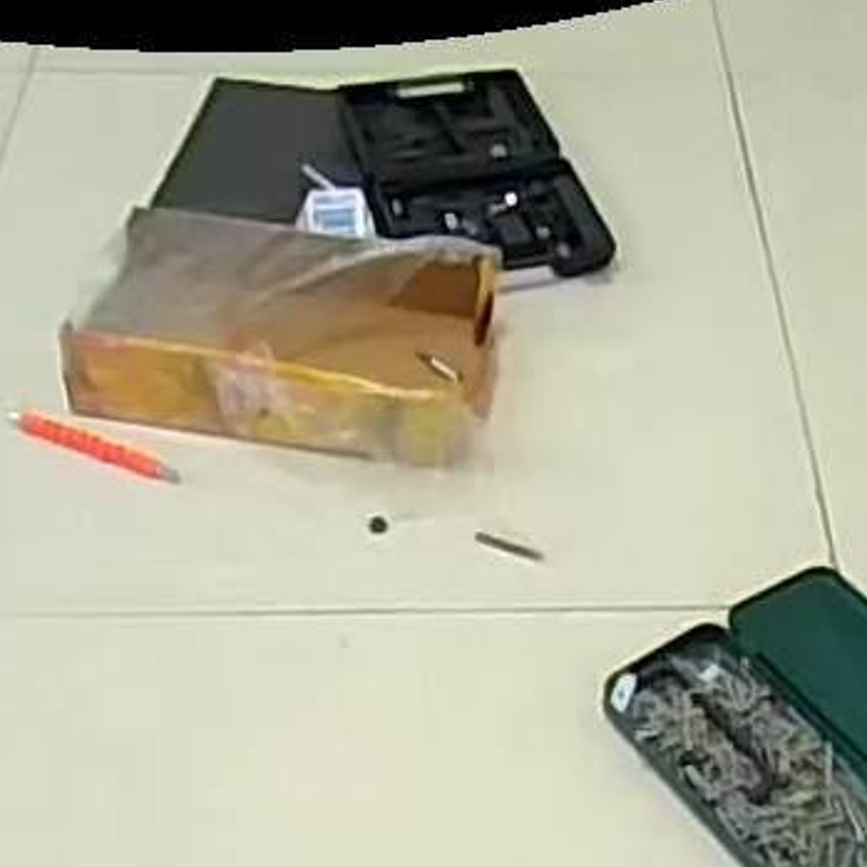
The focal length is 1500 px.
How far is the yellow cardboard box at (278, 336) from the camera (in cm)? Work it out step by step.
Opposite edges: (59, 328), (495, 372)
Physical size: about 38.6 cm
Apparent size = sqrt((495 - 59)^2 + (372 - 328)^2) = 438 px
Depth = focal length * physical size / apparent size = 1500 * 38.6 / 438 = 132.2 cm
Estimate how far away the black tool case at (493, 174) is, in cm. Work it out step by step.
Opposite edges: (338, 89), (609, 264)
Physical size: about 32.7 cm
Apparent size = sqrt((609 - 338)^2 + (264 - 89)^2) = 323 px
Depth = focal length * physical size / apparent size = 1500 * 32.7 / 323 = 151.9 cm
